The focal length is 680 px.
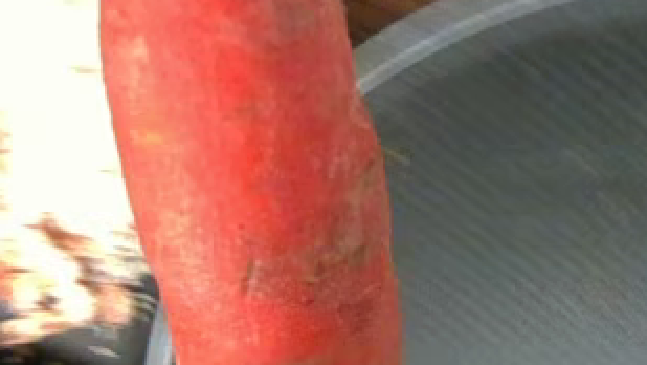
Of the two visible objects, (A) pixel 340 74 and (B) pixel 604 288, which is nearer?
(A) pixel 340 74

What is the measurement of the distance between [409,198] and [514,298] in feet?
0.171

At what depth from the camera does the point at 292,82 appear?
69 mm

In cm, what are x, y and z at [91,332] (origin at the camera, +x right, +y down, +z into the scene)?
(-9.3, 6.0, 26.5)

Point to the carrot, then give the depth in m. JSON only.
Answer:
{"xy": [252, 254], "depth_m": 0.070}

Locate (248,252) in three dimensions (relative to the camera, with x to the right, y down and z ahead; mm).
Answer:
(-8, 7, 70)

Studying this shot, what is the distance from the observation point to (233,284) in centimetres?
7.1

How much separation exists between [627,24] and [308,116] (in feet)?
0.596

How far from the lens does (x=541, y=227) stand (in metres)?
0.234

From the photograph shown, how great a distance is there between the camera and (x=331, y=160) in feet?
0.235

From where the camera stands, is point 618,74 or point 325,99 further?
point 618,74

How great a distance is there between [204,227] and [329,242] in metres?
0.013

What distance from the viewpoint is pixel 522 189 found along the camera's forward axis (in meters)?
0.232

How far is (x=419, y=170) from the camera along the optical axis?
23.6 cm

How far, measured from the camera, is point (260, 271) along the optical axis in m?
0.070

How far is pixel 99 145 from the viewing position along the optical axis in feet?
0.810
